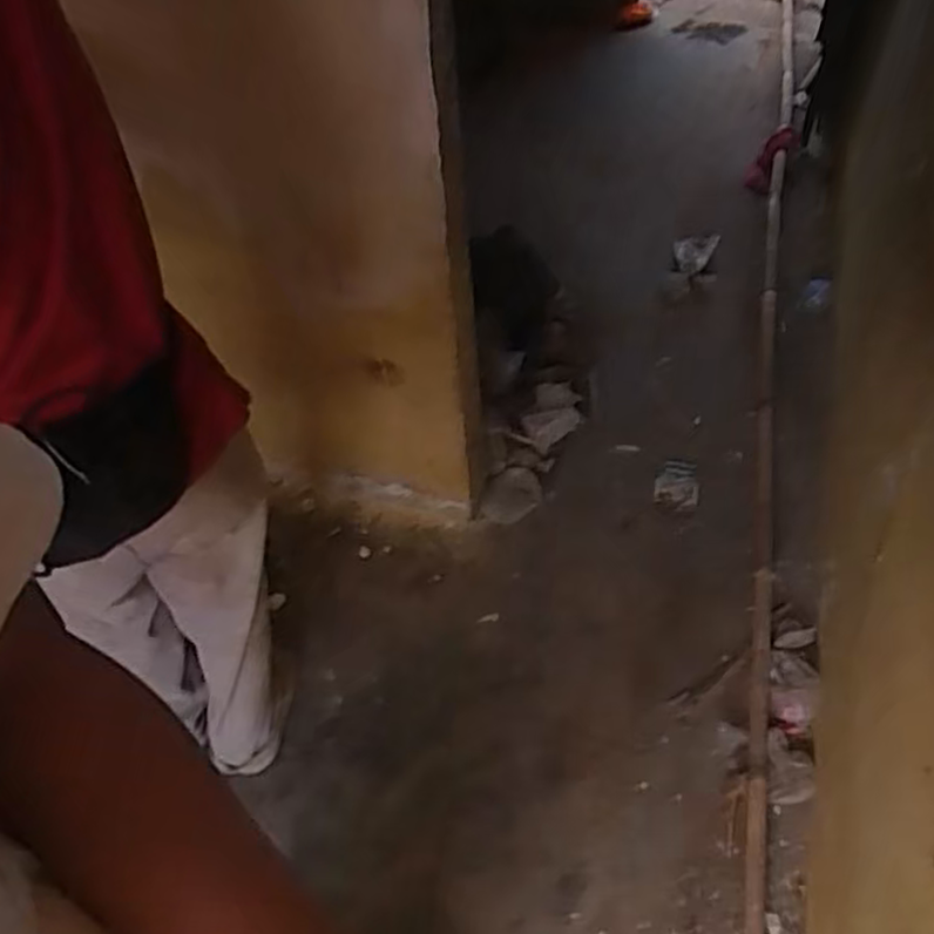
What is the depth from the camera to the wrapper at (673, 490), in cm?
175.2
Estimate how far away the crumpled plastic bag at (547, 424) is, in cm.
180.2
